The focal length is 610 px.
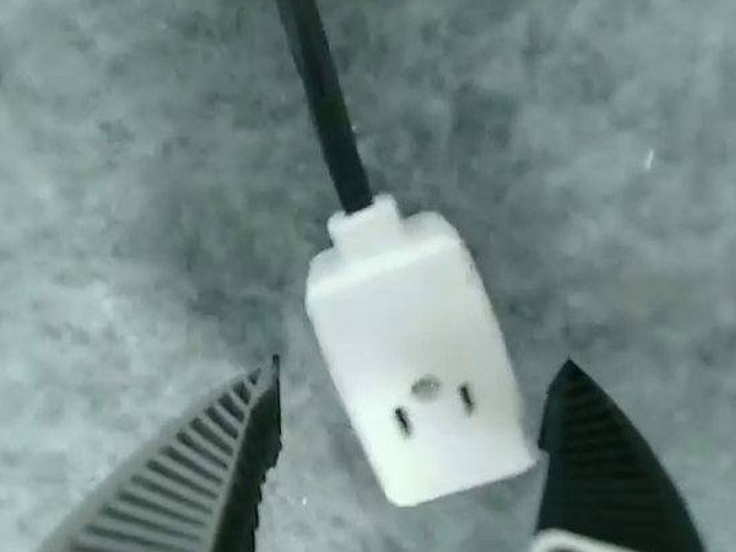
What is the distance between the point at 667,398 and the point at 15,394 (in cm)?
13.8

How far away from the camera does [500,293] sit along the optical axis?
123mm

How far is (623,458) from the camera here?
9.8cm

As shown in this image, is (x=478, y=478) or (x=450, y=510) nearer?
(x=478, y=478)

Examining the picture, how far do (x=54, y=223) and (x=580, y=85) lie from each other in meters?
0.099

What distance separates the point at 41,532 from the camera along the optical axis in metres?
0.138

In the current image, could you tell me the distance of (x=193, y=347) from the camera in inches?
4.86

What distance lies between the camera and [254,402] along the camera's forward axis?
0.109 m

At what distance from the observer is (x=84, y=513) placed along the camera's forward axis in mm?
83

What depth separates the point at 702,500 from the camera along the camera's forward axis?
0.144 meters

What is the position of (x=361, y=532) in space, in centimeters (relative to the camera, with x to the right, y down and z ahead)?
(-0.2, 6.0, 14.1)

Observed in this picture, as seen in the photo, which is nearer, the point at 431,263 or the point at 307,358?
the point at 431,263

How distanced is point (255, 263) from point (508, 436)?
5.8cm

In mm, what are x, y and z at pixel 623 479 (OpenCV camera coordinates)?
(39, 31, 94)

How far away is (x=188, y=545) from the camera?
79 mm

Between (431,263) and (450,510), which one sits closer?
(431,263)

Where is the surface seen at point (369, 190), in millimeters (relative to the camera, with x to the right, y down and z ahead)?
(0, -15, 106)

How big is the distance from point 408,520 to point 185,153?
9.5 cm

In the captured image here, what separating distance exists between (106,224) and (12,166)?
0.74 inches

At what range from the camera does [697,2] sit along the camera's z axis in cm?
10.6
